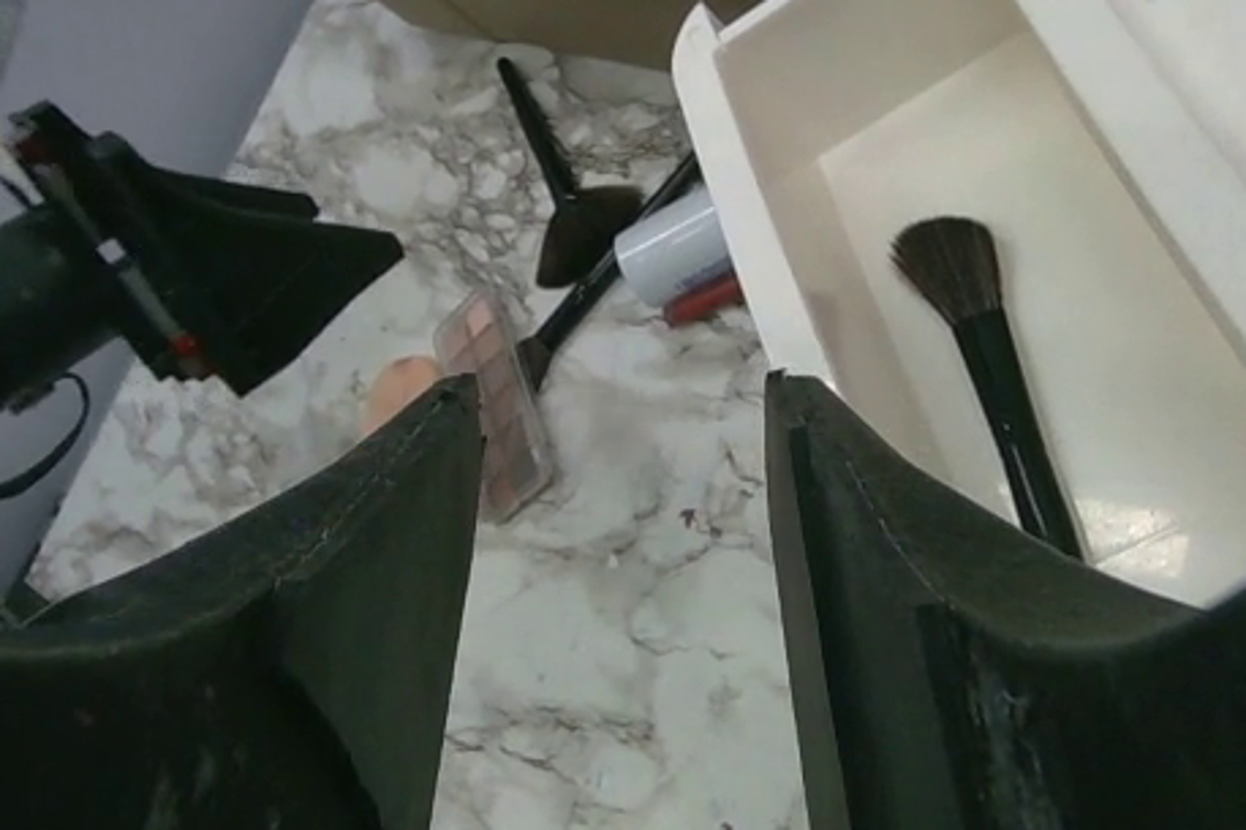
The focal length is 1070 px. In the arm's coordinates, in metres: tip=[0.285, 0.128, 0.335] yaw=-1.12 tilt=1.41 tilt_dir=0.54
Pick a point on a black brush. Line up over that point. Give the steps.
Black brush: at (948, 257)
Going straight down, the gripper lands at: (856, 537)
Offset right in the picture ≈ 0.013 m
Offset up in the picture ≈ 0.091 m
Picture right, in the arm's axes = (cos(yaw), sin(yaw)) = (cos(-1.12), sin(-1.12)) = (0.436, -0.900)
Picture up, in the arm's axes = (-sin(yaw), cos(yaw)) = (0.900, 0.436)
Move = offset right × picture right + offset up × picture up = 0.013 × (0.436, -0.900) + 0.091 × (0.900, 0.436) = (0.088, 0.028) m
Goal = tip + move = (0.285, 0.128) + (0.088, 0.028) = (0.373, 0.156) m
Distance to move = √(0.088² + 0.028²) = 0.092 m
Lined up before the move (within 0.02 m)? 0.092 ≥ 0.02, so no
